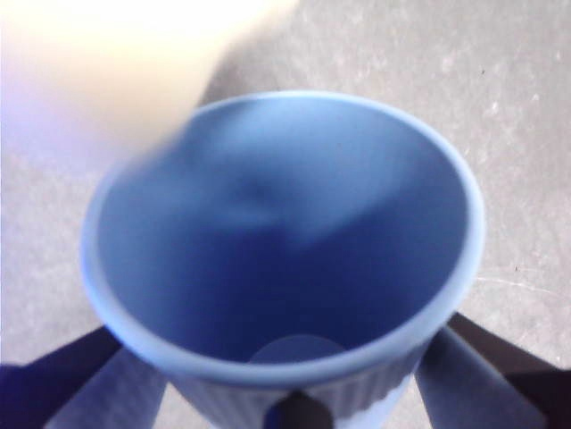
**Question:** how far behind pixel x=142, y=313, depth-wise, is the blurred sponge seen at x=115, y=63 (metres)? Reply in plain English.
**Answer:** It's 0.062 m deeper.

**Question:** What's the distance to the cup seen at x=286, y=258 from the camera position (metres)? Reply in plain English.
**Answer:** 0.146 m.

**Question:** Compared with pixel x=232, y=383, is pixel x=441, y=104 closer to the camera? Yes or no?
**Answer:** No.

